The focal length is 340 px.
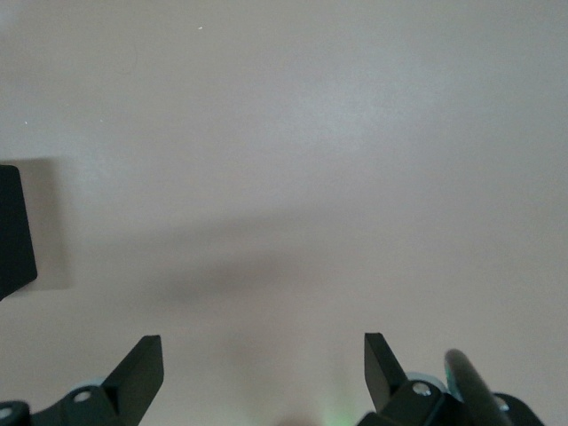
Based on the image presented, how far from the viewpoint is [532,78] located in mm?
571

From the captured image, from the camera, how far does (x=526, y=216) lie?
606mm

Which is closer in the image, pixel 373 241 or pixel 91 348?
pixel 373 241

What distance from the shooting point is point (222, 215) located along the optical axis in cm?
63.0

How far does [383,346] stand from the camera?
134 millimetres

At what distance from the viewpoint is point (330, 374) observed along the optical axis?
669 millimetres

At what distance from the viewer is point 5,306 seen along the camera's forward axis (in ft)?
2.220

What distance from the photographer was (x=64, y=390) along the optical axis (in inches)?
27.55

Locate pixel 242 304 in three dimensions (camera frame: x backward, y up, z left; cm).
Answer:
(-65.5, -17.2, 8.3)

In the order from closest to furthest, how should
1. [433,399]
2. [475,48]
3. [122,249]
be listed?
[433,399] → [475,48] → [122,249]

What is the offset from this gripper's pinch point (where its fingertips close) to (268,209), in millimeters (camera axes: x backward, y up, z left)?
(-461, 70, 21)

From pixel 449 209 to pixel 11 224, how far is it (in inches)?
30.49

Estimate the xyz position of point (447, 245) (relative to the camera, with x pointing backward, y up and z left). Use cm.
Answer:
(-62.0, -5.6, -29.3)

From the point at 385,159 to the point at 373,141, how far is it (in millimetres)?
38

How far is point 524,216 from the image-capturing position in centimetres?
60.6

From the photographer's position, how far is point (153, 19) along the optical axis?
0.584 meters

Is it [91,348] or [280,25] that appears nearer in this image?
[280,25]

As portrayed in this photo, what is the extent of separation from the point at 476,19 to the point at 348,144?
289mm

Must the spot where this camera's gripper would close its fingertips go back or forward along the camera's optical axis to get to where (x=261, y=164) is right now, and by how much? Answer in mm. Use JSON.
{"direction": "forward", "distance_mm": 449}

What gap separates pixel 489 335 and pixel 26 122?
0.946 m

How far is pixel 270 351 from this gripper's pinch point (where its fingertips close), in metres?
0.545

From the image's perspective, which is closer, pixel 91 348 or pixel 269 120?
pixel 269 120

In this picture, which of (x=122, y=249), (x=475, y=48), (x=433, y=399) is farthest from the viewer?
(x=122, y=249)

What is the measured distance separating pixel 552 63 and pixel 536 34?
5.5 cm

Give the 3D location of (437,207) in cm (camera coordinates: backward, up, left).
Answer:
(-61.1, 1.3, -26.9)

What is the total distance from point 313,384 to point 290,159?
1.447 ft

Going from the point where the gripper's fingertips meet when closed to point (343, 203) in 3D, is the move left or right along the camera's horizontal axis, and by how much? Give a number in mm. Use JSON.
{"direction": "right", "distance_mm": 113}
